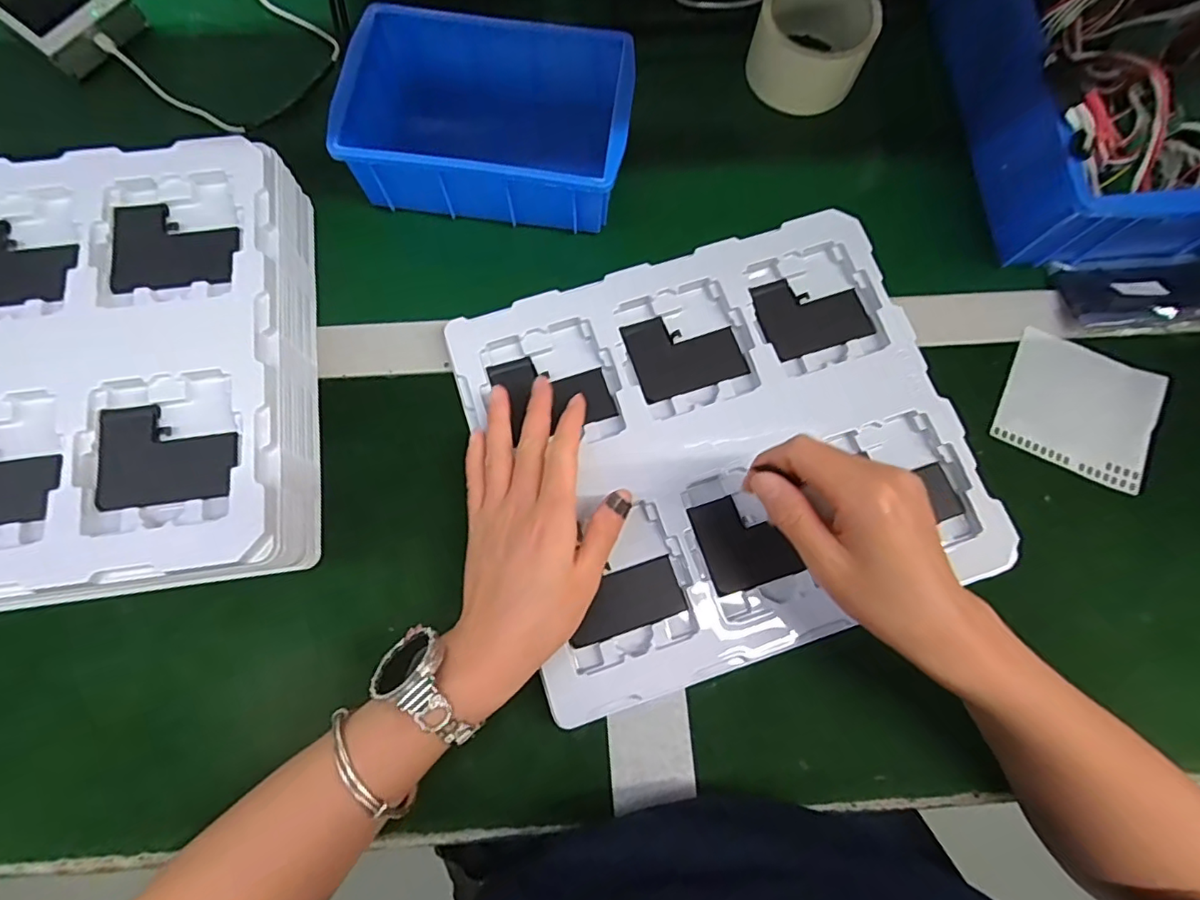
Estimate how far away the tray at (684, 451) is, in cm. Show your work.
Endpoints: (546, 698), (1015, 526)
Real size: about 34.6 cm
Size in pixels = sqrt((1015 - 546)^2 + (698 - 526)^2) = 500 px
Focal length: about 570 px
Distance from the camera = focal length * real size / size in pixels = 570 * 34.6 / 500 = 39.4 cm
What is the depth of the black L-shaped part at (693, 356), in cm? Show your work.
Endpoints: (633, 366), (733, 334)
Real size: about 7.6 cm
Size in pixels = sqrt((733 - 633)^2 + (366 - 334)^2) = 105 px
Distance from the camera = focal length * real size / size in pixels = 570 * 7.6 / 105 = 41.3 cm
